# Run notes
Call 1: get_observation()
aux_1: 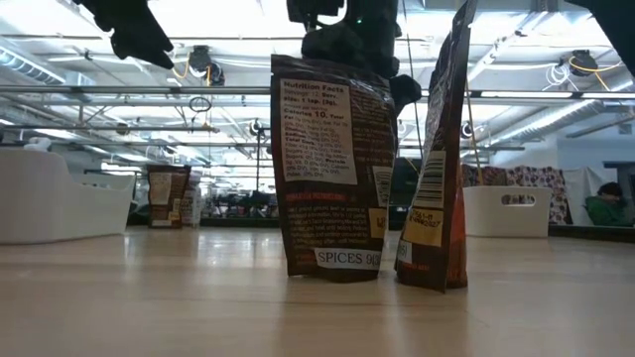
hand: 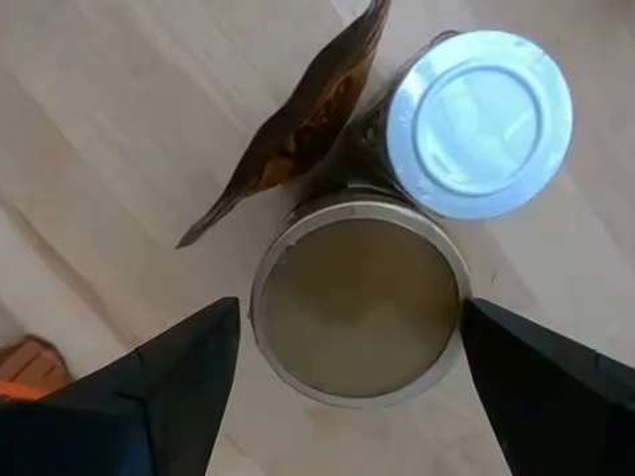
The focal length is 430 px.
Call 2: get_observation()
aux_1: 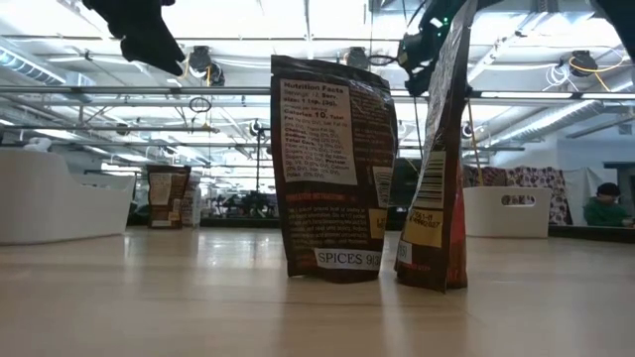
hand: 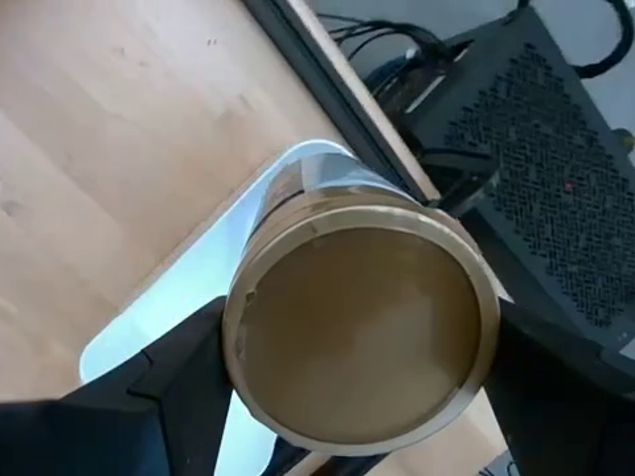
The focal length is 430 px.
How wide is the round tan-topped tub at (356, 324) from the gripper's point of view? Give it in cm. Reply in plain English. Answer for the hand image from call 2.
5.7 cm, roughly.
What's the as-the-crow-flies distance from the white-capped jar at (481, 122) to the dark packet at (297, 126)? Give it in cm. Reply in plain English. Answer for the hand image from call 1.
Best guess: 4.4 cm.
